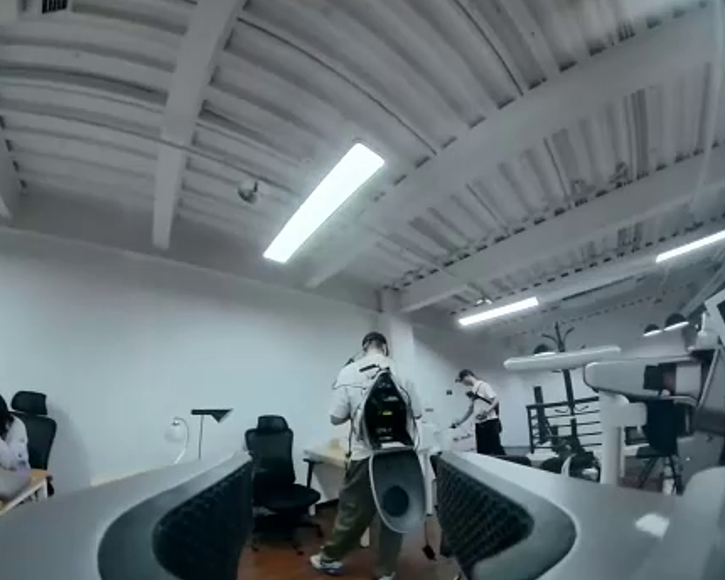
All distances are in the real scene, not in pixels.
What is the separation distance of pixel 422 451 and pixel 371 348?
1472mm

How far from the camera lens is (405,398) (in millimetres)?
1355

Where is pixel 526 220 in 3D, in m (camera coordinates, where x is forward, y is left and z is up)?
(2.560, -1.782, 0.805)

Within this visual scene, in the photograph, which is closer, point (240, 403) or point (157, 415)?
point (157, 415)

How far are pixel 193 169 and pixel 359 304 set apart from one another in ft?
8.52

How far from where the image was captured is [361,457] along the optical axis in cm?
122.8

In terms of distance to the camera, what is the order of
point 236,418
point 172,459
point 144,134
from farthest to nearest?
point 236,418 → point 172,459 → point 144,134

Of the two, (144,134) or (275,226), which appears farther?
(275,226)

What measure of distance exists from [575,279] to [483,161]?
343.8 centimetres

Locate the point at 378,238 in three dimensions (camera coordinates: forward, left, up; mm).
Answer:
(2300, -144, 463)

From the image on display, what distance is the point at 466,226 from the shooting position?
2692 mm

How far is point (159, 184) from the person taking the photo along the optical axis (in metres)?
1.43

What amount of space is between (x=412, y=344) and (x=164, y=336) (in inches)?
128.17

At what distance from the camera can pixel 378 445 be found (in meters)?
1.19

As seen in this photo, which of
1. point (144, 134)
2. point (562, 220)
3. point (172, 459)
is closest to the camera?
point (144, 134)

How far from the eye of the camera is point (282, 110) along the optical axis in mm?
1455

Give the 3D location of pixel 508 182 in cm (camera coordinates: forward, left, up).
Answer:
(210.7, -129.6, 98.5)

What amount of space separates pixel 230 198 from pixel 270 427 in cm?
216.5

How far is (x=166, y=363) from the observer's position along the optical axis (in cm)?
178.1

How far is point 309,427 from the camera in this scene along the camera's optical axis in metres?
2.47

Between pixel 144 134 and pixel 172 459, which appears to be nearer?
pixel 144 134

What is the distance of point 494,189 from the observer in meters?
2.19

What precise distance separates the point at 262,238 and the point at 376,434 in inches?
88.81
